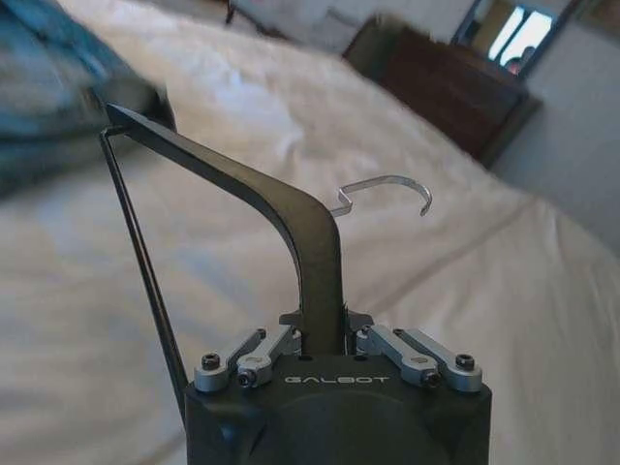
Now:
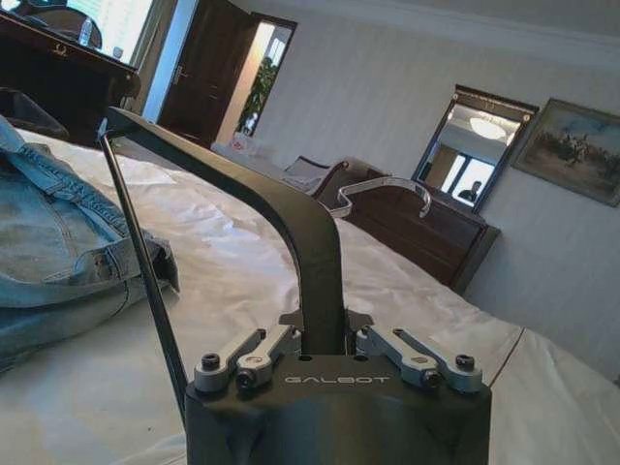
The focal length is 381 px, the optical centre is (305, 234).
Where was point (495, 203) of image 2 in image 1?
[544, 69]
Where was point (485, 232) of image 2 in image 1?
[525, 102]
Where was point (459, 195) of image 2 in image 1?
[507, 62]
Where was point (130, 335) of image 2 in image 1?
[128, 172]
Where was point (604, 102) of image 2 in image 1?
out of view
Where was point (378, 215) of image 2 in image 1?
[409, 81]
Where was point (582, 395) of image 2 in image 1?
[574, 259]
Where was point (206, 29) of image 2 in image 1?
out of view
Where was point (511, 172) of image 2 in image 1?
[570, 29]
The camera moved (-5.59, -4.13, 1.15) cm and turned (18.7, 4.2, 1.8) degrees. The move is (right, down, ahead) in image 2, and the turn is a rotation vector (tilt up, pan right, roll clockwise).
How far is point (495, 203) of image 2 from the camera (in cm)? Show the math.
In image 1: (544, 69)
Lens distortion: small
Without the rotation = (544, 69) rotated by (-18.7, -4.2, -1.8) degrees = (487, 200)
Shift in x = 487 - 495 = -8 px, too small to triangulate
Estimated depth: about 324.1 cm
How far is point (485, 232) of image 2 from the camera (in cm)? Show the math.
In image 1: (525, 102)
Lens distortion: small
Without the rotation = (525, 102) rotated by (-18.7, -4.2, -1.8) degrees = (476, 228)
Shift in x = 476 - 485 = -9 px, too small to triangulate
Estimated depth: about 285.1 cm
